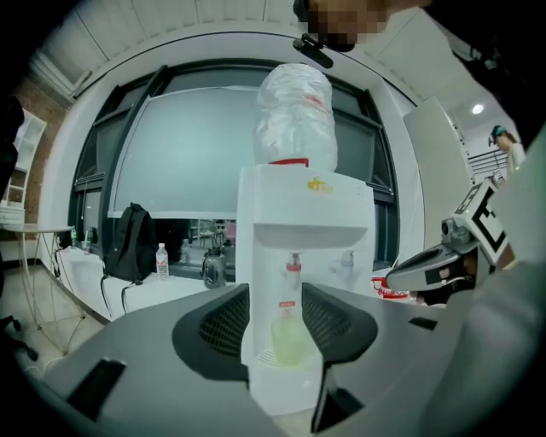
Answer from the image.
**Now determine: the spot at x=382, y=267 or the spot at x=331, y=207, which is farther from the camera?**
spot at x=382, y=267

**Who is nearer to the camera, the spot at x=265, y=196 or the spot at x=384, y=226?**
spot at x=265, y=196

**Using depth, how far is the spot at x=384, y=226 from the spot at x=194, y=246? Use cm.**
172.6

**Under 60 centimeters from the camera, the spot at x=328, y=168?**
yep

